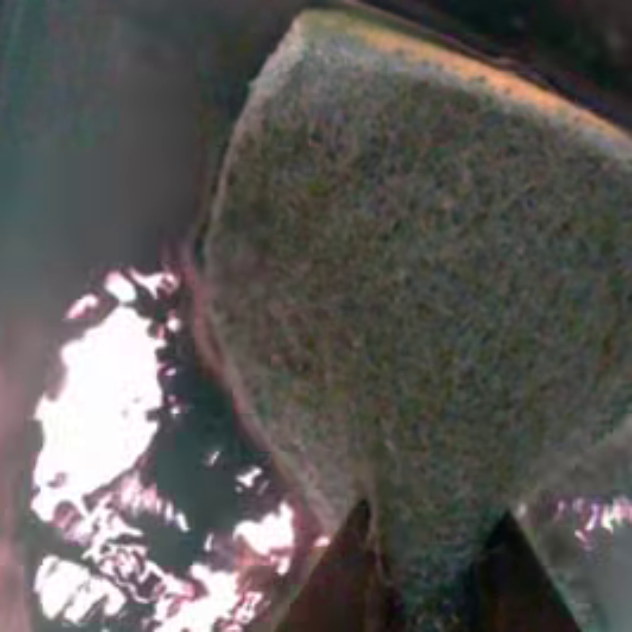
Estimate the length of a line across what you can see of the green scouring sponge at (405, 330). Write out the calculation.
Real size ≈ 5.5 cm
Endpoints: (276, 462), (609, 123)
Size in pixels = √((609 − 276)² + (462 − 123)²) = 475 px
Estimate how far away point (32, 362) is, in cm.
9.9
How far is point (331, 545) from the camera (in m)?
0.08
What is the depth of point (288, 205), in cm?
8.3
